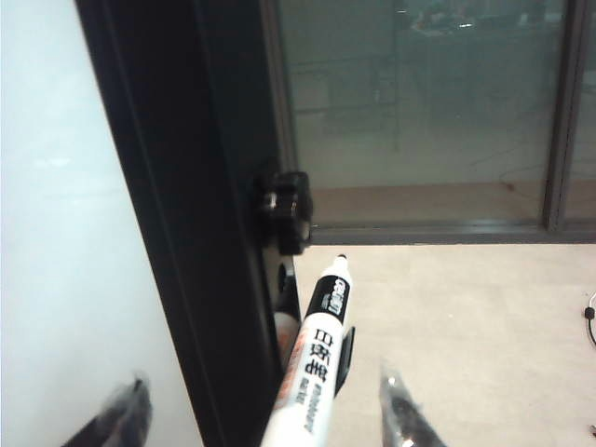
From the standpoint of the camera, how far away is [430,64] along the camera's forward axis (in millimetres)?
1562

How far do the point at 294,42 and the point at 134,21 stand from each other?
1.651 m

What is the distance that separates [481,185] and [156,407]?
1.772 m

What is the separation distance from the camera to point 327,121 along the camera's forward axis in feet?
5.629

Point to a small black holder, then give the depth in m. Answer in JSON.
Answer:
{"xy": [344, 358], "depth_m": 0.130}

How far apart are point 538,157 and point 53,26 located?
1832mm

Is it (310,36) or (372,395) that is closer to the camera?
(372,395)

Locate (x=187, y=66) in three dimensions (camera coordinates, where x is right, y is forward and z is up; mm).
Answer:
(-23, 83, 30)

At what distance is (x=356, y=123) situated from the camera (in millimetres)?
1701

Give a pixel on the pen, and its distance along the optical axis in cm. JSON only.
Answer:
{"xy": [313, 368], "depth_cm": 11.8}

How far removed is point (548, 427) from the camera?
0.990m

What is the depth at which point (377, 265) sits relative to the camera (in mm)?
1696

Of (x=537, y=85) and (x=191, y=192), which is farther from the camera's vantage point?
(x=537, y=85)

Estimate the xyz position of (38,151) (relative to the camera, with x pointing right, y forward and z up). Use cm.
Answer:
(-7.2, 11.6, 1.9)

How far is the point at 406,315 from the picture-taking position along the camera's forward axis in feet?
4.609

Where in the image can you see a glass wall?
(419,111)

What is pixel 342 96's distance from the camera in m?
1.663

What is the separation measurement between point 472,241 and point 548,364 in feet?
2.232

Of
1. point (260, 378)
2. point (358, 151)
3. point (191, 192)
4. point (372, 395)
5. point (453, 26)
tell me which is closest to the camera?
point (191, 192)

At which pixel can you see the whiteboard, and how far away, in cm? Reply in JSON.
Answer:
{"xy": [56, 233], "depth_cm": 12.8}

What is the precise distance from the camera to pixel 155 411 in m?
0.154

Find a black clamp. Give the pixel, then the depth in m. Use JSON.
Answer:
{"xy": [286, 209], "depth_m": 0.105}
